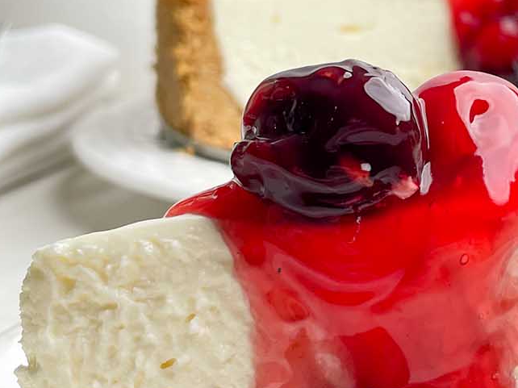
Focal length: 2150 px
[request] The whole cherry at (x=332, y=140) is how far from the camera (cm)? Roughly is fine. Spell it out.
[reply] Twenty-five centimetres
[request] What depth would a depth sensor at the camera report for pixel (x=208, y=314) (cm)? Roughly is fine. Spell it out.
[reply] Twenty-six centimetres
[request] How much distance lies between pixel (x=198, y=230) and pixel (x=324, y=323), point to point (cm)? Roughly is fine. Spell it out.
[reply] Two centimetres
